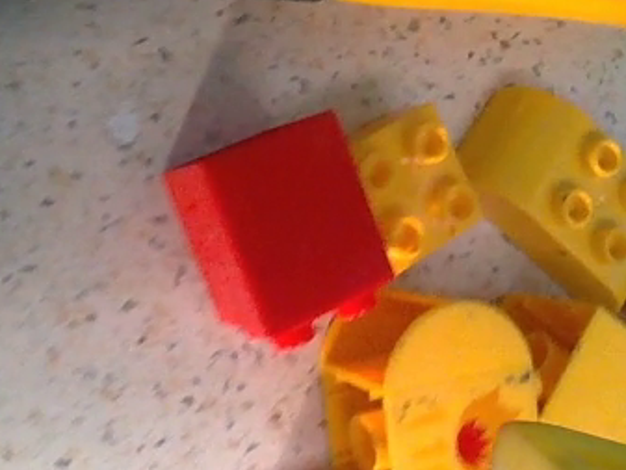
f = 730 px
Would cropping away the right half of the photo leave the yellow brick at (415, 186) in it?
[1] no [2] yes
[1] no
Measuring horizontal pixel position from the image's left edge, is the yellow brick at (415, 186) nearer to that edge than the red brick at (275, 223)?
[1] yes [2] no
[2] no
